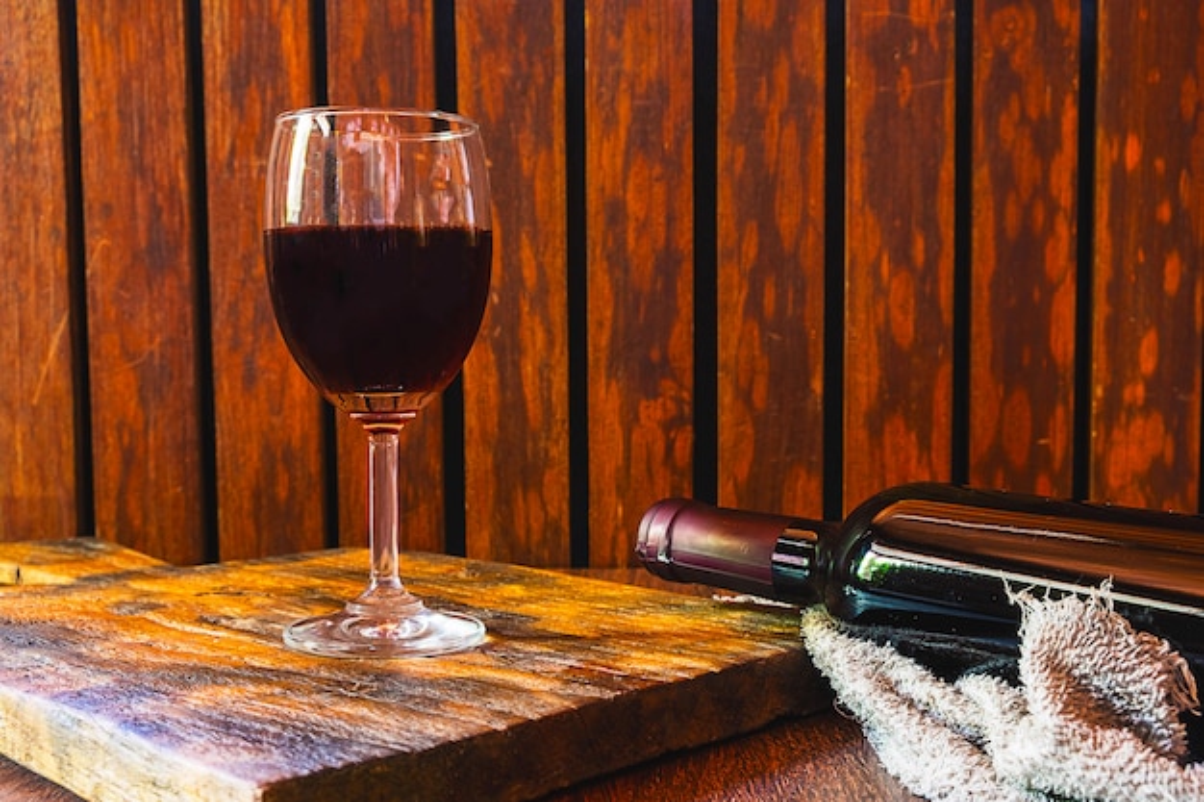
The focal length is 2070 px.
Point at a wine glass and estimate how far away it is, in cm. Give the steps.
Pixel: (379, 314)
Edges: (376, 110), (387, 656)
Apparent span = sqrt((387 - 376)^2 + (656 - 110)^2) = 546 px
Real span ≈ 17.3 cm
Depth = focal length * real span / apparent span = 2070 * 17.3 / 546 = 65.6 cm
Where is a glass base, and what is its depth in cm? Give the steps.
Pixel: (385, 631)
Edges: (285, 633), (483, 629)
Apparent span = sqrt((483 - 285)^2 + (633 - 629)^2) = 198 px
Real span ≈ 6.4 cm
Depth = focal length * real span / apparent span = 2070 * 6.4 / 198 = 66.9 cm
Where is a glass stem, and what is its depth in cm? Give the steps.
Pixel: (383, 502)
Edges: (383, 414), (383, 599)
Apparent span = 599 - 414 = 185 px
Real span ≈ 6.0 cm
Depth = focal length * real span / apparent span = 2070 * 6.0 / 185 = 67.1 cm
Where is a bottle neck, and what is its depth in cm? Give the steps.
Pixel: (733, 549)
Edges: (639, 531), (820, 566)
Apparent span = sqrt((820 - 639)^2 + (566 - 531)^2) = 184 px
Real span ≈ 6.2 cm
Depth = focal length * real span / apparent span = 2070 * 6.2 / 184 = 69.8 cm
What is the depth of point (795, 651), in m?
0.657
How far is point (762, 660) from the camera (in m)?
0.644
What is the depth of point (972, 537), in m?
0.625
